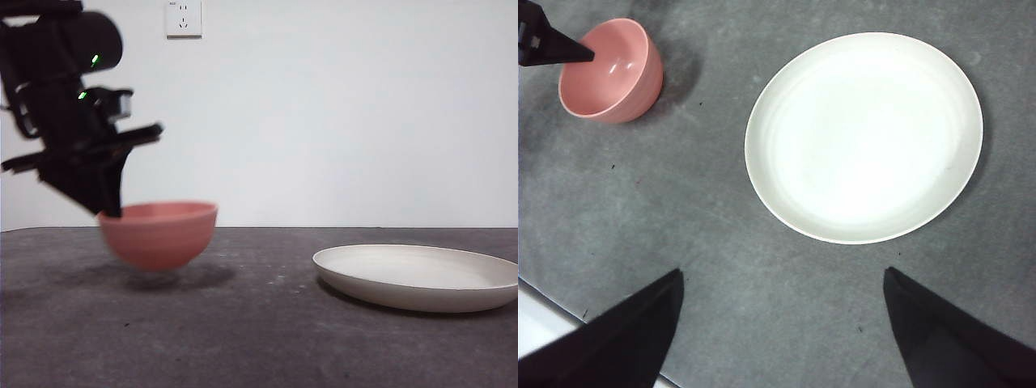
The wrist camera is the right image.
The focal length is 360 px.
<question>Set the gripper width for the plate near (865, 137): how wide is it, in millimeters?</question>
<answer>203</answer>
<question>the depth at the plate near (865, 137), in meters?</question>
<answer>0.338</answer>
